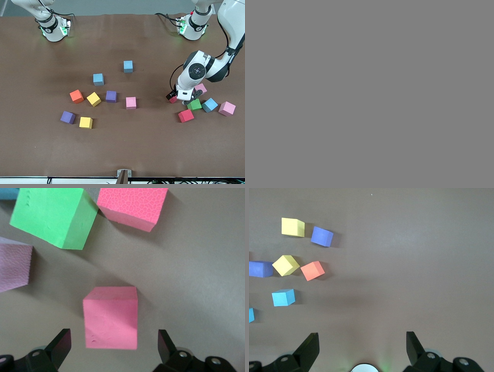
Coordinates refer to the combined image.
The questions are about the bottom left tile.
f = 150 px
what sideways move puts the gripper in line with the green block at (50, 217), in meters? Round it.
left: 0.06 meters
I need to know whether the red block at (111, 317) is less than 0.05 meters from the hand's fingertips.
yes
